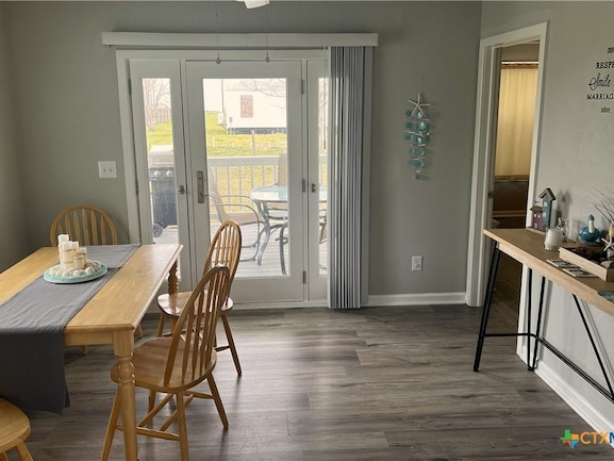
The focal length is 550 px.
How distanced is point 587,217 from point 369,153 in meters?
1.70

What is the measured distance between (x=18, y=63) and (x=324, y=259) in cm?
261

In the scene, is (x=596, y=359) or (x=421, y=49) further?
(x=421, y=49)

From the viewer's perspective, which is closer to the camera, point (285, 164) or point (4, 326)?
point (4, 326)

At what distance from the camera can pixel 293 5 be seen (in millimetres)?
3911

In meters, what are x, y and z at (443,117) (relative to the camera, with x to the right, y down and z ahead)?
(1.03, -0.85, 4.14)

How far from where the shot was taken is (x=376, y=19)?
397 centimetres

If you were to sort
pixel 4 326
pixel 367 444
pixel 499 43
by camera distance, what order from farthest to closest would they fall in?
pixel 499 43 > pixel 367 444 > pixel 4 326

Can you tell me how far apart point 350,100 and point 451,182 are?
3.36ft

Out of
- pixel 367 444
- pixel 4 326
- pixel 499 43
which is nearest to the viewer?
pixel 4 326

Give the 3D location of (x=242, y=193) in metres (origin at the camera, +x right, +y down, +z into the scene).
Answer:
(-0.49, -0.28, 4.18)

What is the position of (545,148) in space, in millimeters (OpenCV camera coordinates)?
(1386, -477, 3189)

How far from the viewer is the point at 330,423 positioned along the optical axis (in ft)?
9.15

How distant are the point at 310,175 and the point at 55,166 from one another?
186 centimetres

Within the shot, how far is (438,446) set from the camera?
259cm

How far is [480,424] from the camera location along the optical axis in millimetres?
2760

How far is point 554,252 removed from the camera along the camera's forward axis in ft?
9.22

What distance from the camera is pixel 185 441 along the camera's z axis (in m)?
2.40

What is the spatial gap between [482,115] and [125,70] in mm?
2605

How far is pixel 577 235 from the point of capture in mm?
2913

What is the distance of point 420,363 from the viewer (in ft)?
11.2

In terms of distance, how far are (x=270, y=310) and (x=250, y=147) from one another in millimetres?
1273

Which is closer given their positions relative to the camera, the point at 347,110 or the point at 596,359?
the point at 596,359
